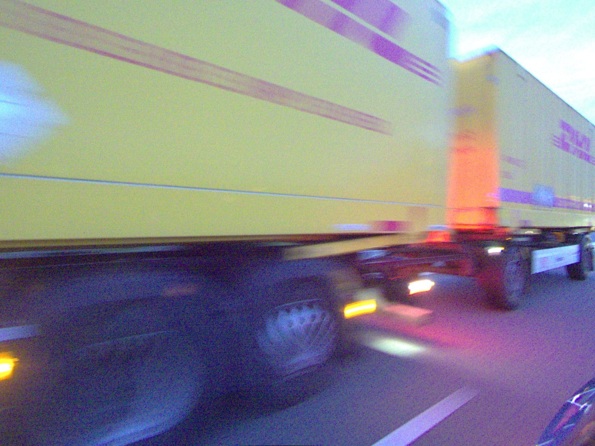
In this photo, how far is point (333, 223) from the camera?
122 inches

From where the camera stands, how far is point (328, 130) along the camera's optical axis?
9.96 feet

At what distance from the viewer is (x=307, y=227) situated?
2.91m

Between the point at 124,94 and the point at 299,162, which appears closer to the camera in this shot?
the point at 124,94

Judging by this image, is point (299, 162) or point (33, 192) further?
point (299, 162)

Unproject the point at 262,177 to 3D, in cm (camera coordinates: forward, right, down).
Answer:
(260, -25, -31)

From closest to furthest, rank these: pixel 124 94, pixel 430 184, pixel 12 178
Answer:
pixel 12 178
pixel 124 94
pixel 430 184

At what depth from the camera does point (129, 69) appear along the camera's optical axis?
195 cm

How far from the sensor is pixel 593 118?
9.64m

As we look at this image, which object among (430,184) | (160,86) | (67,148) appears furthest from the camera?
(430,184)

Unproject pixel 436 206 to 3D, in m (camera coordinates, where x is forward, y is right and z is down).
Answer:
(4.28, 1.57, -0.18)

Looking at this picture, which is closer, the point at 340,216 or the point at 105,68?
the point at 105,68

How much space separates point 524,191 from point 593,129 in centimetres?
539

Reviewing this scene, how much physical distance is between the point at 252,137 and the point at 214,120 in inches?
12.1

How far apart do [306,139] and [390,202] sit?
1224 mm

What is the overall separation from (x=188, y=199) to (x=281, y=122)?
0.92 m

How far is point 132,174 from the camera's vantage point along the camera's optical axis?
1984mm

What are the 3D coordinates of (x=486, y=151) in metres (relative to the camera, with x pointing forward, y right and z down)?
(5.93, 2.98, -1.08)

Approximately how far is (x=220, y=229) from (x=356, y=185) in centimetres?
142

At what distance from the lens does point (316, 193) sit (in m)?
2.96

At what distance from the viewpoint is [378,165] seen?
3.51m

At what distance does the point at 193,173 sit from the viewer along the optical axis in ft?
7.32

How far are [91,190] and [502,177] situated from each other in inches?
224
